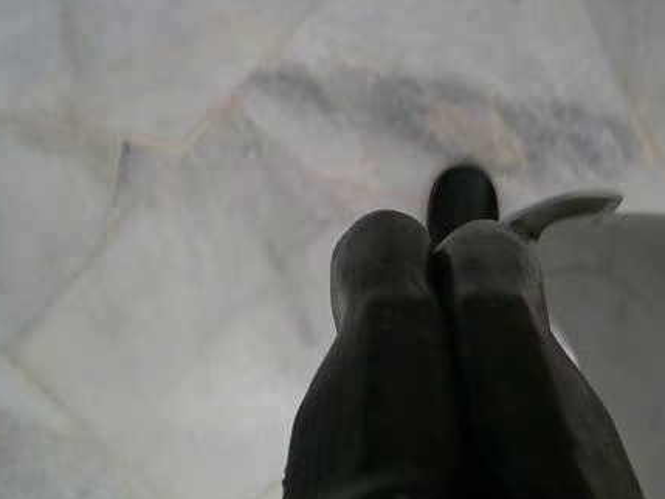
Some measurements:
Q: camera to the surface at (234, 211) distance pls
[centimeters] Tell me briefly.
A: The camera is separated from the surface at (234, 211) by 66.6 cm.
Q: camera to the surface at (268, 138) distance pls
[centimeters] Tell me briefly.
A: The camera is separated from the surface at (268, 138) by 64.7 cm.
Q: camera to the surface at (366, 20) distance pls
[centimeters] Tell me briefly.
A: The camera is separated from the surface at (366, 20) by 61.1 cm.
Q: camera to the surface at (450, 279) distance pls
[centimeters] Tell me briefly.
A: The camera is separated from the surface at (450, 279) by 8.1 cm.
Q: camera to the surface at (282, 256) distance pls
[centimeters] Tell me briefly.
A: The camera is separated from the surface at (282, 256) by 66.6 cm.
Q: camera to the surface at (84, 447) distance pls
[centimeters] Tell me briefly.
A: The camera is separated from the surface at (84, 447) by 74.1 cm.
